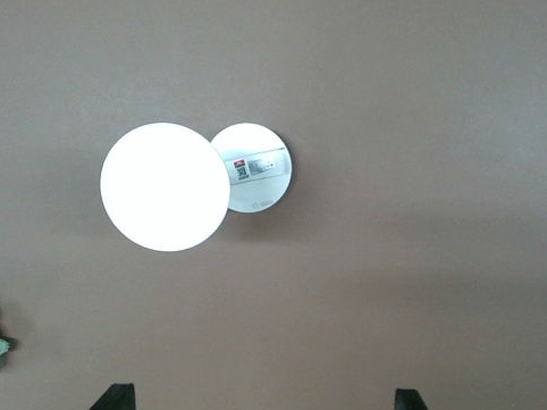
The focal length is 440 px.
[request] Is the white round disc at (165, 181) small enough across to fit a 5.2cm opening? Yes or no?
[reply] No.
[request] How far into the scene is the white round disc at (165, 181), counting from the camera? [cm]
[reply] 40.1cm.
